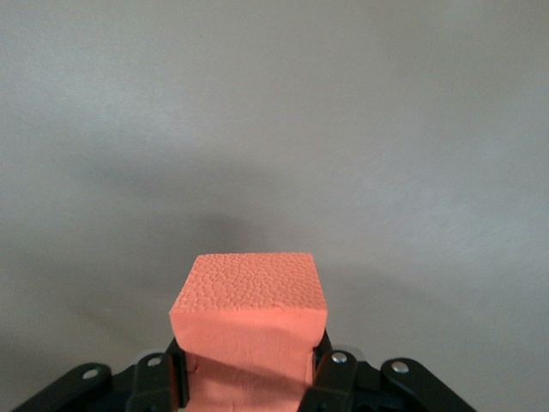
How distant is the orange block near (249,313) from the spot at pixel (437,314), in centimeters? A rough figure will do. Write numbers in words.

Twenty centimetres

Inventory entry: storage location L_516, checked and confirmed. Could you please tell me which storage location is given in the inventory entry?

L_516

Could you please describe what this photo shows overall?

An orange, foam-like block with a textured top sits between two black gripper fingers at the bottom of the photo. Behind it is a plain grey surface with soft shadows and faint highlights.

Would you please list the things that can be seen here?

Orange block, black gripper fingers, grey surface

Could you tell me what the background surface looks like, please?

It is a plain, smooth grey surface with soft shadows.

